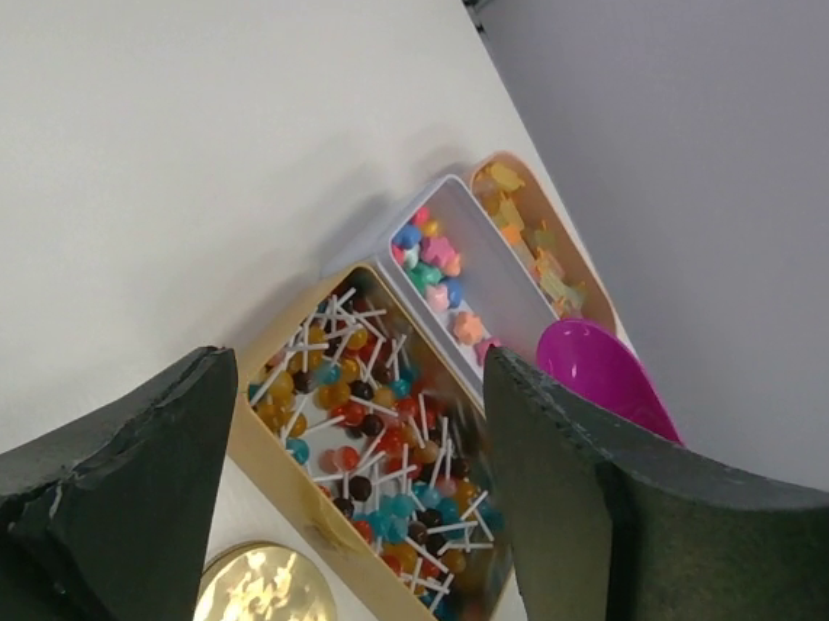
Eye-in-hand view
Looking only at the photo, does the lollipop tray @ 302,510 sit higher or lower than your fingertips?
Lower.
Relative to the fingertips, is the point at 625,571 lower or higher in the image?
Lower.
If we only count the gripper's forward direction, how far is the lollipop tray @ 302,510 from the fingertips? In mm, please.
32 millimetres.
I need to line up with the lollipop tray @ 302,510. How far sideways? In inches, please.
Left: 1.1 inches.
